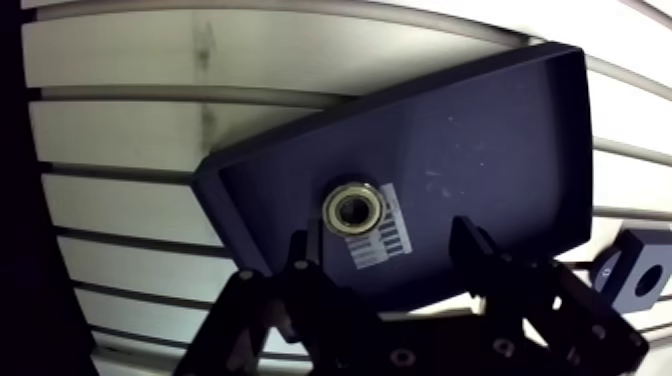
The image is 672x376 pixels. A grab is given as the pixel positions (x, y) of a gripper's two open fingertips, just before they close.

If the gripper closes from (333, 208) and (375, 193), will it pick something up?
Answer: No

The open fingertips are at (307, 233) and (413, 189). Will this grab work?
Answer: Yes

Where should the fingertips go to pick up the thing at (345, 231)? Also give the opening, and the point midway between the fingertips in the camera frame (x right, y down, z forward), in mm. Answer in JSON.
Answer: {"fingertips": [[320, 245], [398, 165]], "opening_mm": 65, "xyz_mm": [20, 8, 211]}

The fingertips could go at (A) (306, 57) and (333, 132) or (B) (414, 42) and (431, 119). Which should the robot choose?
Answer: B

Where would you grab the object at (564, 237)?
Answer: [[379, 68], [395, 117]]

